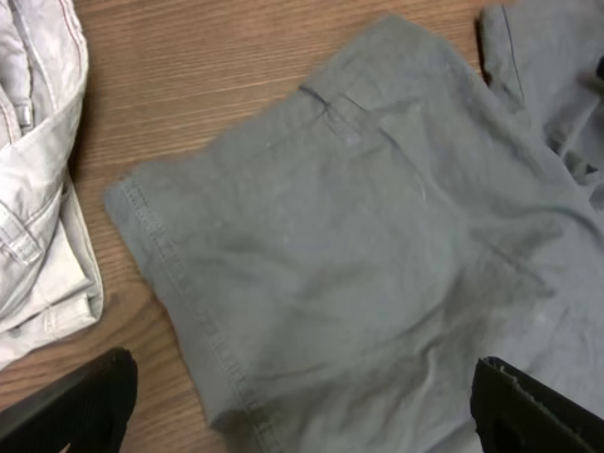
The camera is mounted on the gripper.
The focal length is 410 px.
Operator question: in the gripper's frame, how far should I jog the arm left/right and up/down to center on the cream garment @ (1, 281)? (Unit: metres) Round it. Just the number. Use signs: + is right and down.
(-0.16, 0.05)
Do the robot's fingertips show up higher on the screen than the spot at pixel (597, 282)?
no
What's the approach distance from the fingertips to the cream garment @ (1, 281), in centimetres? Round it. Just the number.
11
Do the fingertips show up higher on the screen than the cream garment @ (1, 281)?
no
